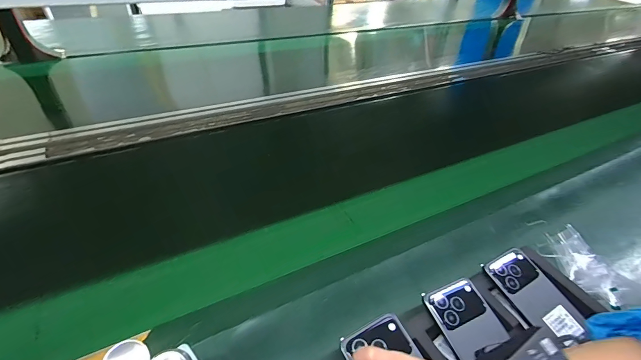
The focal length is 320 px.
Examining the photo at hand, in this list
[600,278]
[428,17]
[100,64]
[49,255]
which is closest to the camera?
[600,278]

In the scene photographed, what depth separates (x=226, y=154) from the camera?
870 millimetres

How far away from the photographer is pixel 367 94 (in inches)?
35.42

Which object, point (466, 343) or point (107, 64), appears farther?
point (107, 64)

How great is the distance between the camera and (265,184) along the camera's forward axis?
920mm

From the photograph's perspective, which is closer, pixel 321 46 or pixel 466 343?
pixel 466 343

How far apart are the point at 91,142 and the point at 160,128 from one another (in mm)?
129

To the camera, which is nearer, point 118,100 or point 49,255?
point 49,255

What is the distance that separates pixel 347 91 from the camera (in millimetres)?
873

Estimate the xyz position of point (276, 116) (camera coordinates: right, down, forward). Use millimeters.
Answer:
(-108, -155, 794)

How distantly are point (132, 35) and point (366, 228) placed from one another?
8.490ft

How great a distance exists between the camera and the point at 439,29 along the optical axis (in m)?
2.077

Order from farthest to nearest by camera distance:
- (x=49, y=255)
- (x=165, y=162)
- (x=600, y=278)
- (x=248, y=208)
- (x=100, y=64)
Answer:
(x=100, y=64), (x=248, y=208), (x=165, y=162), (x=49, y=255), (x=600, y=278)

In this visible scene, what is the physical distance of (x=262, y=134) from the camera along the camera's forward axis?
2.842ft

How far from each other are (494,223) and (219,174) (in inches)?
26.06

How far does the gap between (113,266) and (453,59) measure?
7.197 feet

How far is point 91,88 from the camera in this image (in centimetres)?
213.2

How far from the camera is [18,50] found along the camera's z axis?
88.1cm

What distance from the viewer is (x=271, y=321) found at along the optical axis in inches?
16.30

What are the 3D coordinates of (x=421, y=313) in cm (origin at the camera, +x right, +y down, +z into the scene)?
(12.3, 16.3, 39.7)

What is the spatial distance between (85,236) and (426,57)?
2.180 metres

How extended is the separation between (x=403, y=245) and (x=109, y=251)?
64.1cm

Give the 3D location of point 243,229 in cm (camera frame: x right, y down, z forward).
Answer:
(-22.0, 14.2, 92.9)
